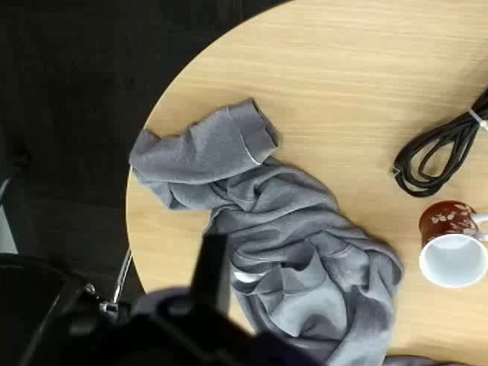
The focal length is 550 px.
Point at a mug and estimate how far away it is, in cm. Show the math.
Location: (454, 255)
Edges: (440, 285), (469, 206)
Apparent size = √((469 − 440)² + (285 − 206)²) = 84 px
Real size ≈ 12.3 cm
Distance = focal length × real size / apparent size = 550 × 12.3 / 84 = 80.5 cm
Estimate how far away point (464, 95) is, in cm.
74.0
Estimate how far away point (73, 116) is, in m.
1.70
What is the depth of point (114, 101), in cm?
164.5
